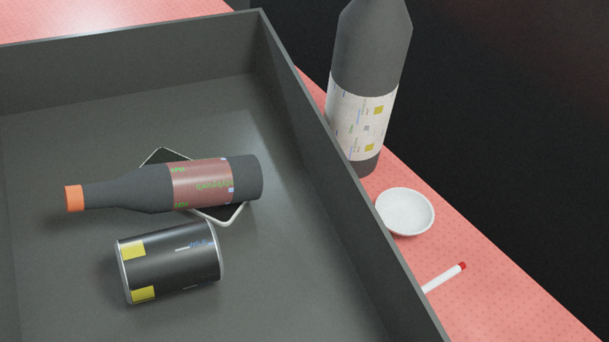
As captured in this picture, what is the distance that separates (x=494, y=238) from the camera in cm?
118.9

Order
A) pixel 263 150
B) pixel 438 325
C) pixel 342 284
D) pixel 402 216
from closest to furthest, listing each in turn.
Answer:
pixel 438 325
pixel 342 284
pixel 402 216
pixel 263 150

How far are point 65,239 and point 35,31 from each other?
0.441 m

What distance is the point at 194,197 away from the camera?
0.745 m

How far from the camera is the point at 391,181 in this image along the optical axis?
0.880 m

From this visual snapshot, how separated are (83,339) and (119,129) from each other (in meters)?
0.327

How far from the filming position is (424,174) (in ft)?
4.192

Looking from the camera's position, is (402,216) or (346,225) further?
(402,216)

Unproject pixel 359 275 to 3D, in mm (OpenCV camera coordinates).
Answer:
(68, 129, 762)

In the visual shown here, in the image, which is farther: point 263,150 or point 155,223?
point 263,150

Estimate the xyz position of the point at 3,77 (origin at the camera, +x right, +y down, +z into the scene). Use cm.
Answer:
(-41.0, -12.8, 84.5)

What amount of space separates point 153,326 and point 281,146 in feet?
1.060

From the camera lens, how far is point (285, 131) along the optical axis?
0.923 metres

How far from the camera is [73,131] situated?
0.882 metres

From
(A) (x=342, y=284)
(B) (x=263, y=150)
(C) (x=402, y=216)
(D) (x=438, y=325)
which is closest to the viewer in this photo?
(D) (x=438, y=325)

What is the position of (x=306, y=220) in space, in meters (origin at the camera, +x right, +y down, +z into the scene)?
(0.003, 0.066, 0.816)

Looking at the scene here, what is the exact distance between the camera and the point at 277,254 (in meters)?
0.776

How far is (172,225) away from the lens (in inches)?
31.14

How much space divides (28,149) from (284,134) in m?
0.357

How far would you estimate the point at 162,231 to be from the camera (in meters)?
0.702

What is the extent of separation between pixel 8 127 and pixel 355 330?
0.561m

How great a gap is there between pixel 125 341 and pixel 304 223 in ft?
0.868

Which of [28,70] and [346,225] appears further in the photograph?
[28,70]
